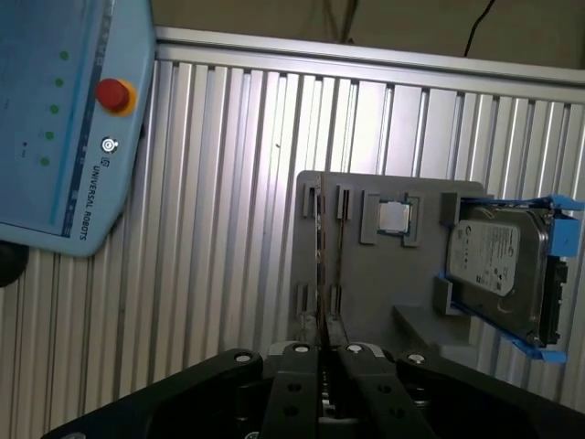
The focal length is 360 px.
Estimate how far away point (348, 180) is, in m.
0.395
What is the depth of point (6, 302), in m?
0.416
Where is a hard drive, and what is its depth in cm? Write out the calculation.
Pixel: (506, 272)
Endpoints: (496, 326), (521, 204)
Apparent size = √((521 - 496)² + (326 - 204)²) = 125 px
Real size ≈ 10.2 cm
Depth = focal length · real size / apparent size = 360 · 10.2 / 125 = 29.4 cm
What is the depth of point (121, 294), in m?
0.417
